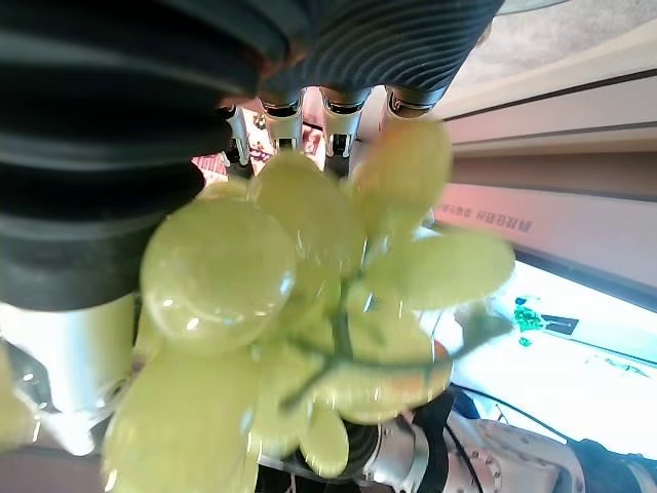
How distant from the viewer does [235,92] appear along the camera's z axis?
65 millimetres

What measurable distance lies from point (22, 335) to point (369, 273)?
85mm

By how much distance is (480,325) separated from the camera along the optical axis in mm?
133

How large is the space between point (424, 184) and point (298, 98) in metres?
0.06

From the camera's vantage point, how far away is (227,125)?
0.230 feet

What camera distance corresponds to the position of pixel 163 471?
7.9cm

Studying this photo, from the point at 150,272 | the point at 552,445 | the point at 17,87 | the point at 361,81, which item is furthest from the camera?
the point at 552,445

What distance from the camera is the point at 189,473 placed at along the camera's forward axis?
0.08 metres

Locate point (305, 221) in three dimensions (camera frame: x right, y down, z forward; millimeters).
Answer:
(-2, -12, 95)

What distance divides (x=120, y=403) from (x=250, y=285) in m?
0.04

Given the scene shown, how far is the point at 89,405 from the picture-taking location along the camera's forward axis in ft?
0.24

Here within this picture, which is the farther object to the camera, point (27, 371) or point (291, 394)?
point (291, 394)

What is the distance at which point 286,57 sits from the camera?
6.8 cm

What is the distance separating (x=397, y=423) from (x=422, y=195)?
217 mm

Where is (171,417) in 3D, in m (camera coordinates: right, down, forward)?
(-0.033, 0.036, 0.077)

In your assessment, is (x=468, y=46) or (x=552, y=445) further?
(x=552, y=445)

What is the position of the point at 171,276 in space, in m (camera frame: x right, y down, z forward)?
(-0.028, 0.003, 0.065)

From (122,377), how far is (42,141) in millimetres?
54

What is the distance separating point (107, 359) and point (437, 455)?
0.27 m

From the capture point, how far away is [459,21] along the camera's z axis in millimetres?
69

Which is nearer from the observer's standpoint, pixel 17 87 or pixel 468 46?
pixel 17 87

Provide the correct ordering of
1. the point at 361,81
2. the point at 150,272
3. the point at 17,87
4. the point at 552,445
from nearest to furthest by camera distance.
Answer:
the point at 17,87, the point at 150,272, the point at 361,81, the point at 552,445

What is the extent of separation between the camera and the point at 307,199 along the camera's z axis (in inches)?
3.77
